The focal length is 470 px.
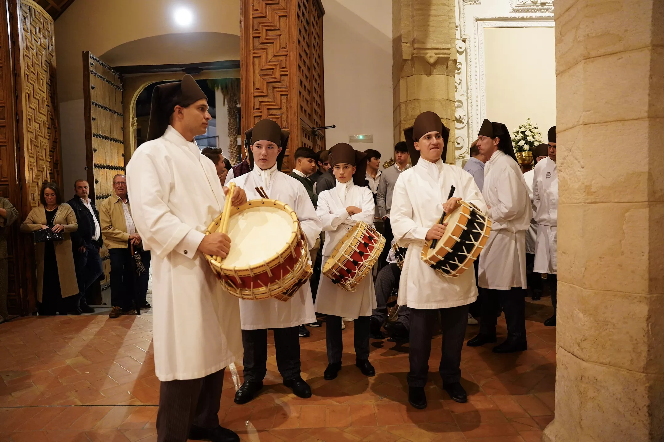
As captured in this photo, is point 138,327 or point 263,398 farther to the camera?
point 138,327

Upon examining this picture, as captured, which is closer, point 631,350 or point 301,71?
point 631,350

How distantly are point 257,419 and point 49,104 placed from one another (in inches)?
260

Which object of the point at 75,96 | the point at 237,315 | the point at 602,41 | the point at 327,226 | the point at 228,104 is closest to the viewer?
the point at 602,41

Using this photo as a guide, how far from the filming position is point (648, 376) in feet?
7.05

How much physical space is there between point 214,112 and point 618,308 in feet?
40.7

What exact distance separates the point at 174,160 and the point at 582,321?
7.17 feet

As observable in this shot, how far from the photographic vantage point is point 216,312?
2393 millimetres

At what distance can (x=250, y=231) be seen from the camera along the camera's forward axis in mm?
2512

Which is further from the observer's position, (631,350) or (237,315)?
(237,315)

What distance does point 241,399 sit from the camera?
10.8 ft

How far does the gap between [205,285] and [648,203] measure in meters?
2.10

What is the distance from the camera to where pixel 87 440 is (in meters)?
2.86

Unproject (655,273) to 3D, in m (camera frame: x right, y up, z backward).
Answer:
(1.46, -0.24, -2.11)

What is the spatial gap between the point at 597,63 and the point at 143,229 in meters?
2.27

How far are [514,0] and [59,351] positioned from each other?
8.74 m

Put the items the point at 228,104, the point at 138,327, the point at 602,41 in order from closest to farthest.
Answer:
the point at 602,41 → the point at 138,327 → the point at 228,104

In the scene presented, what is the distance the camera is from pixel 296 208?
3.55 metres

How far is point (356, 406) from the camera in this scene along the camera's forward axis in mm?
3219

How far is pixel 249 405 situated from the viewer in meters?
3.26

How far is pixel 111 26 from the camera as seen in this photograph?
28.0 feet

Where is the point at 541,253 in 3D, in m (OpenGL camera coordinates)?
(2.36, -0.37, -5.28)

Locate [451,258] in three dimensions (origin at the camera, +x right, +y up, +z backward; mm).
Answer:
(746, -231, -2922)
